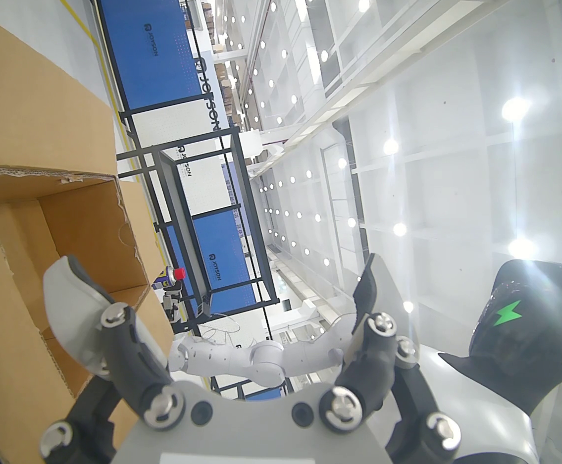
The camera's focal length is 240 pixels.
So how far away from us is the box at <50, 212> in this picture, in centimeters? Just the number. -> 39.7
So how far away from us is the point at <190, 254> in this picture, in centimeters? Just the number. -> 107.6
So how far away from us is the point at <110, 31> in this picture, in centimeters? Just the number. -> 243.1
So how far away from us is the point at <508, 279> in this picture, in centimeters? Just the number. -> 46.7
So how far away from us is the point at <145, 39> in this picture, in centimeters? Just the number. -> 254.4
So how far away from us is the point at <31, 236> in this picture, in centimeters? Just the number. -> 34.9
